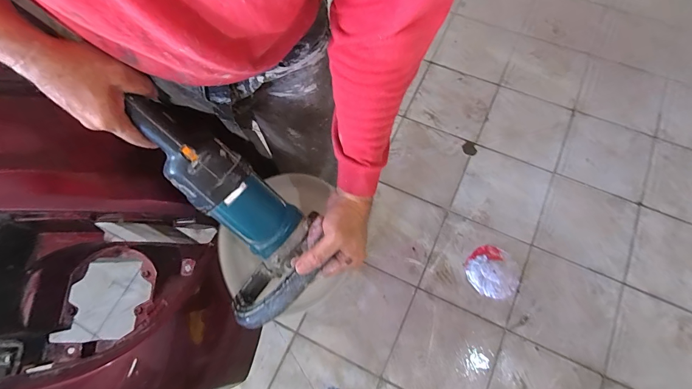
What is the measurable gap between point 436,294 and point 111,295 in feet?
3.580

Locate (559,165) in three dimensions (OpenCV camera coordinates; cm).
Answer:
(79.0, -10.7, 126.5)

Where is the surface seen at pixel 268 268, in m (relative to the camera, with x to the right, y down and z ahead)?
(-0.116, 0.111, 0.511)

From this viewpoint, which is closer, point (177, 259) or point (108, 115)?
point (108, 115)

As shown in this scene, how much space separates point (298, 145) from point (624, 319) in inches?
46.34

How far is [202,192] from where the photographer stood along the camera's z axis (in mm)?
429

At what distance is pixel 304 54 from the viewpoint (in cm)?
46.9

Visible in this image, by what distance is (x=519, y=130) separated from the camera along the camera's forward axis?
1316mm

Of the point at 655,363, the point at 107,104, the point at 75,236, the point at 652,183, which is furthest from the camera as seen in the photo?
the point at 652,183

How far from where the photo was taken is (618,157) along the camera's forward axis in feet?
4.231

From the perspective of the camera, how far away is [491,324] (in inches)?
42.74

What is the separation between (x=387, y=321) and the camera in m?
1.102

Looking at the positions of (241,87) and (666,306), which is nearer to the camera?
(241,87)

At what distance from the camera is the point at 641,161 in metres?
1.274

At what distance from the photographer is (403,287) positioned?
1.133 m

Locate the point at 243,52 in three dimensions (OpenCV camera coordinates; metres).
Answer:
(-0.108, -0.150, 0.361)

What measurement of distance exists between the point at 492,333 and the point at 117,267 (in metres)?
1.283

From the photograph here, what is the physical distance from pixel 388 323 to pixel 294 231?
745mm

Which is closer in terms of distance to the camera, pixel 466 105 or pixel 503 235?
pixel 503 235

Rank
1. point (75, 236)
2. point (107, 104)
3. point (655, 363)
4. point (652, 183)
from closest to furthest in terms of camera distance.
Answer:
point (107, 104), point (75, 236), point (655, 363), point (652, 183)

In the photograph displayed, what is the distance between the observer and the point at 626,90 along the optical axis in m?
1.451

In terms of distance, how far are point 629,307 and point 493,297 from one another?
1.410ft

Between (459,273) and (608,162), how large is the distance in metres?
0.744
